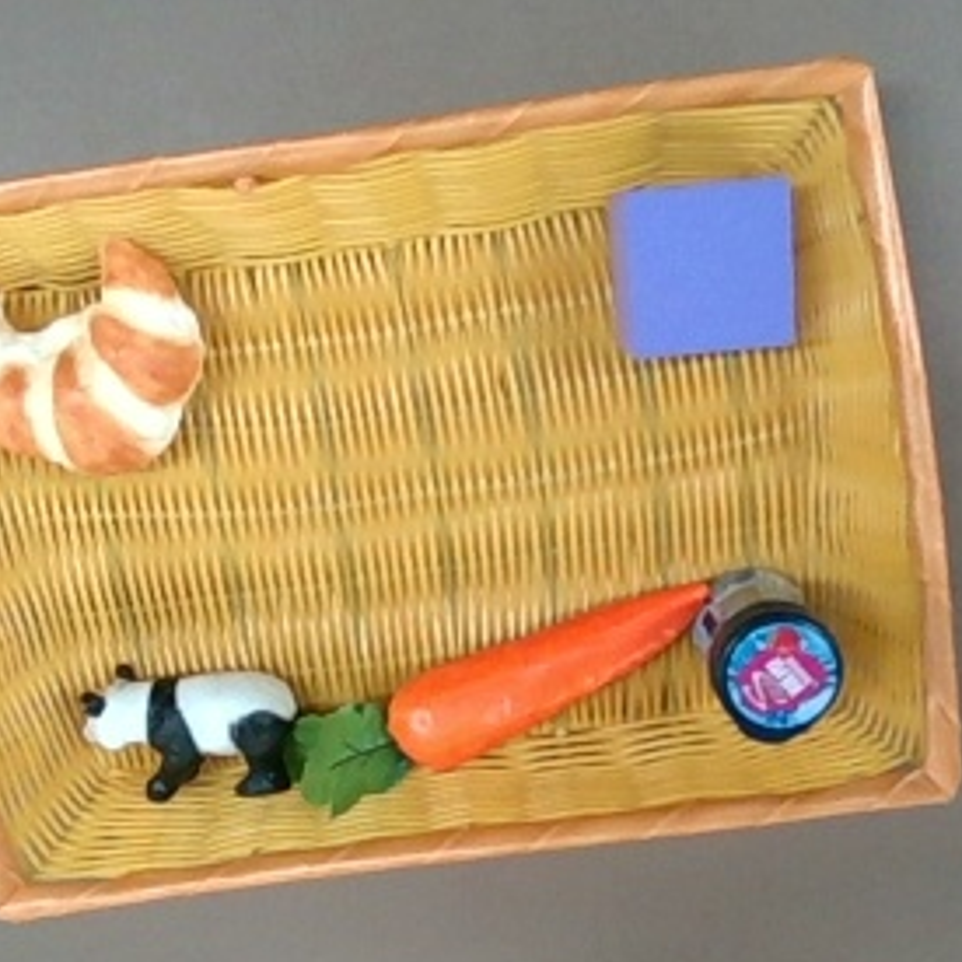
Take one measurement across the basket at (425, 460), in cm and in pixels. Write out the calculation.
Physical size ≈ 28.0 cm
Opposite edges: (342, 134), (454, 860)
Size in the image = √((454 − 342)² + (860 − 134)²) = 735 px
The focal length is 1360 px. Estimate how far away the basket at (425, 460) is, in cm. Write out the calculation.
Distance = focal length × physical size / size in the image = 1360 × 28.0 / 735 = 51.8 cm
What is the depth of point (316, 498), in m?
0.574
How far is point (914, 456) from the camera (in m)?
0.501
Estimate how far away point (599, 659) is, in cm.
55.9
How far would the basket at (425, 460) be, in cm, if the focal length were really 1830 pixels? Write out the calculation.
Distance = focal length × physical size / size in the image = 1830 × 28.0 / 735 = 69.7 cm
